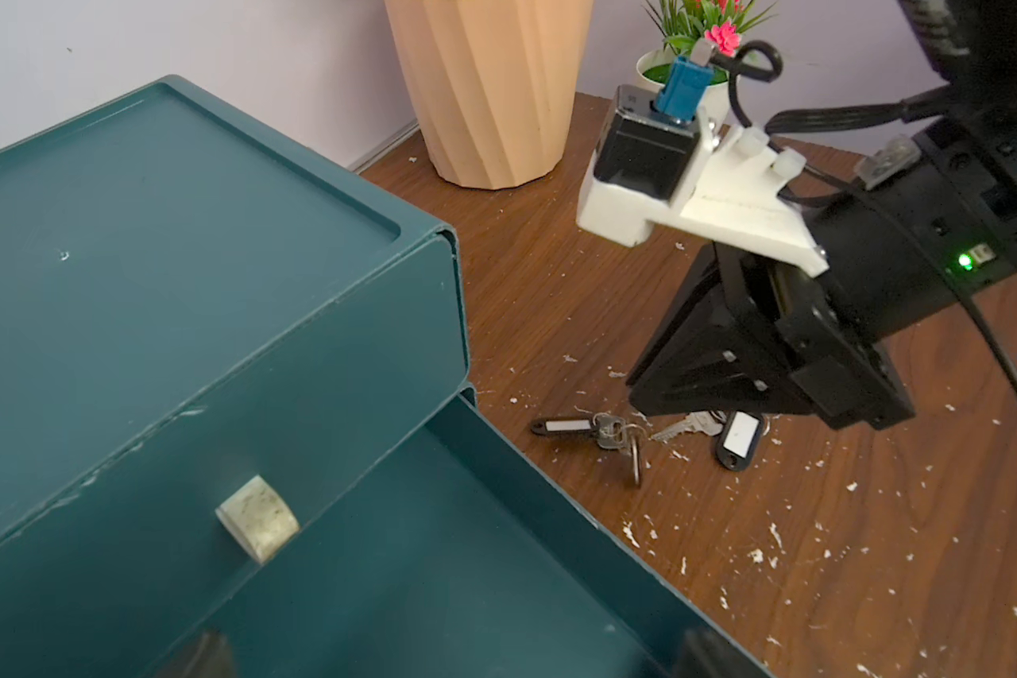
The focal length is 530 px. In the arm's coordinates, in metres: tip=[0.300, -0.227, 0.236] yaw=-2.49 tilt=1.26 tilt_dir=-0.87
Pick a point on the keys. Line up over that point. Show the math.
Keys: pixel (612, 432)
Spot straight below the gripper: (451, 642)
Offset right in the image: about 0.084 m
Offset up in the image: about 0.184 m
Image right, in the arm's axes = (cos(yaw), sin(yaw)) = (cos(-2.49), sin(-2.49)) = (-0.795, -0.606)
Image up, in the arm's axes = (-sin(yaw), cos(yaw)) = (0.606, -0.795)
Move = offset right * image right + offset up * image up = 0.084 * (-0.795, -0.606) + 0.184 * (0.606, -0.795) = (0.045, -0.197) m
New position = tip + move = (0.300, -0.227) + (0.045, -0.197) = (0.345, -0.424) m
Length of the move = sqrt(0.045^2 + (-0.197)^2) = 0.202 m
Lined up before the move (within 0.02 m)? 0.202 >= 0.02, so no
